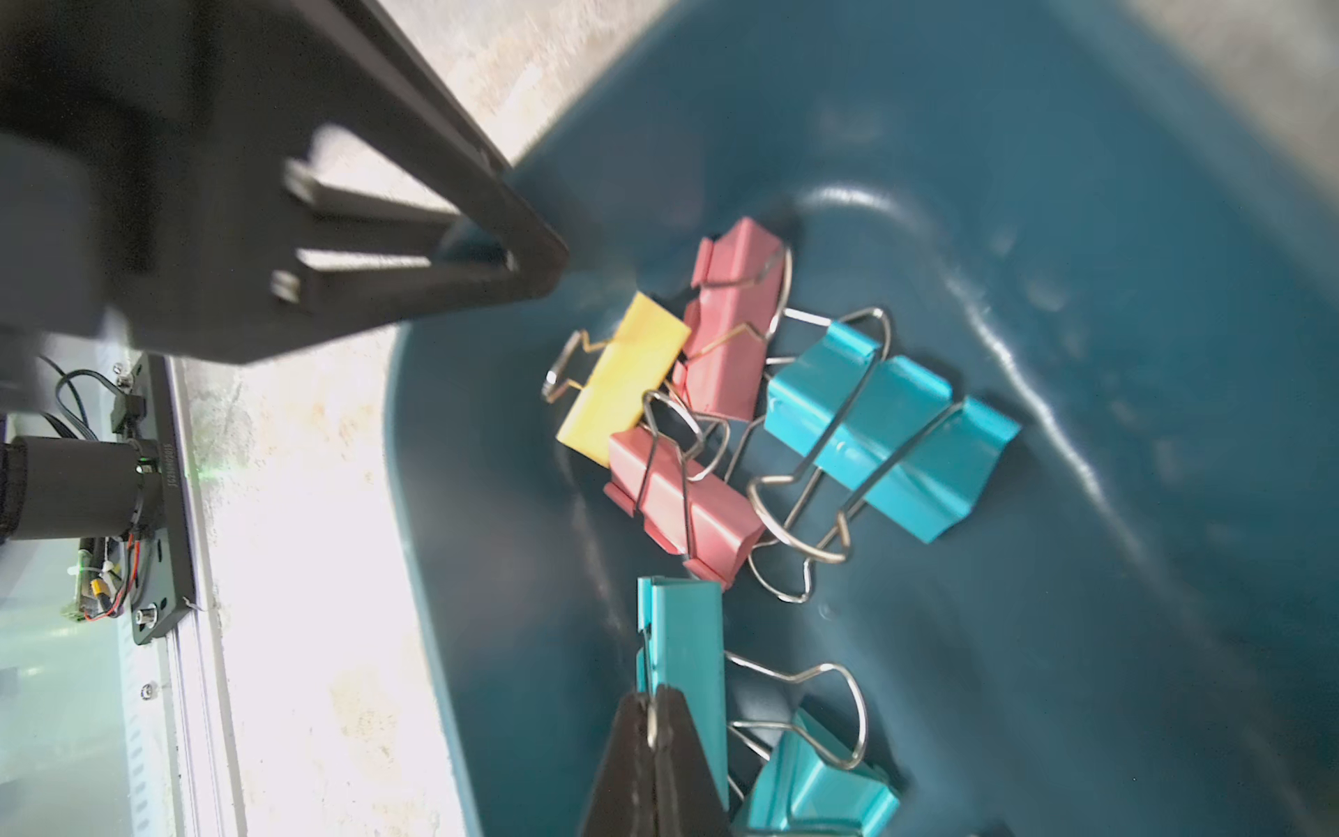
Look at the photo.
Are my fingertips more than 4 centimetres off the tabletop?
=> yes
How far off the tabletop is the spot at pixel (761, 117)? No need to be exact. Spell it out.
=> four centimetres
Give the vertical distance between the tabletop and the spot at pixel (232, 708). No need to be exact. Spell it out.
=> zero centimetres
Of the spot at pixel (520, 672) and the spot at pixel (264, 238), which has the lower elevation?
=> the spot at pixel (520, 672)
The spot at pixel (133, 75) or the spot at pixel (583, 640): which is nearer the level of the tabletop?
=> the spot at pixel (583, 640)
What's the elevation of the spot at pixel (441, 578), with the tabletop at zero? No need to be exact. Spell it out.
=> six centimetres
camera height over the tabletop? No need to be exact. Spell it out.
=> fifteen centimetres
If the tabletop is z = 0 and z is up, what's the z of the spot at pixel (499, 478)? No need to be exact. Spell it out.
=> three centimetres
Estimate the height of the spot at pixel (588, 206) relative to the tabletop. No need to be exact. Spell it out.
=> five centimetres
